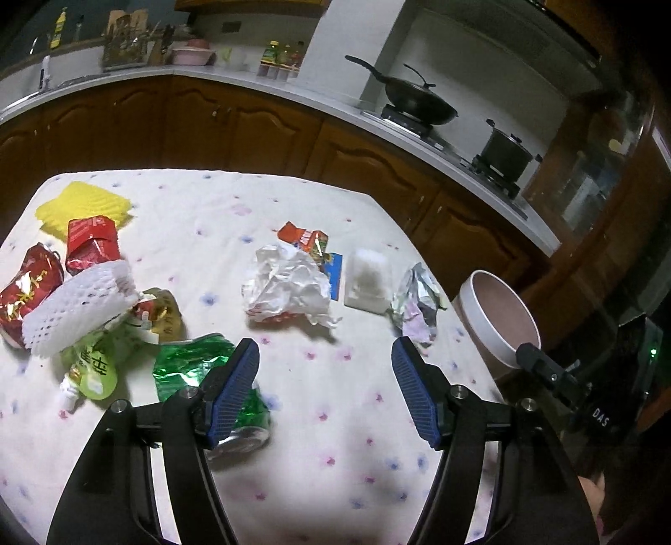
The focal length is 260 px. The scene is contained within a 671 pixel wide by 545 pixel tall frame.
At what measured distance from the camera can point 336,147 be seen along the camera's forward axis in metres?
0.81

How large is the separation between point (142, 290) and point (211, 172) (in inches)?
10.31

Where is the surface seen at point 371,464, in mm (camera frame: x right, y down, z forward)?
(40, 154, 168)

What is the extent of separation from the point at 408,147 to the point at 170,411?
2.751ft

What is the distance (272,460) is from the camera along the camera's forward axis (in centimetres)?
15.1

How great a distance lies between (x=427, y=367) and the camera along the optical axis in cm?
8.7

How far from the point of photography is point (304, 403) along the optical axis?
193 millimetres

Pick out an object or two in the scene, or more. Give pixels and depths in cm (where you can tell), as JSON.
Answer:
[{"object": "silver foil wrapper", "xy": [415, 300], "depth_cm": 25.9}, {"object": "flowered white tablecloth", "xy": [294, 201], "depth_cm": 39.8}, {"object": "white foam net", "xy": [80, 308]}, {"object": "wok", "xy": [415, 101], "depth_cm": 77.8}, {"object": "pot", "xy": [505, 153], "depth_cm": 74.8}, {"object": "crushed green can", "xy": [191, 369], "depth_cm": 14.8}]

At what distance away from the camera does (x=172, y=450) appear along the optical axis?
49 mm

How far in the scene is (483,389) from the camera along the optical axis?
0.848ft

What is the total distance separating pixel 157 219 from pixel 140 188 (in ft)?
0.30

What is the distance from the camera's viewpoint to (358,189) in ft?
2.82

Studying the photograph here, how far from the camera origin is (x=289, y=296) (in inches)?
8.38

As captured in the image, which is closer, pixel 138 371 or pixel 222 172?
pixel 138 371

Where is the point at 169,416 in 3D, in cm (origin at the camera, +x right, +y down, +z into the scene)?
(-4.7, 4.3, 6.0)

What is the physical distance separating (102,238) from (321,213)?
0.31m

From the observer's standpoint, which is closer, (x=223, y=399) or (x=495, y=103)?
(x=223, y=399)

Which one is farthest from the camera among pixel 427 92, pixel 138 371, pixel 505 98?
pixel 505 98
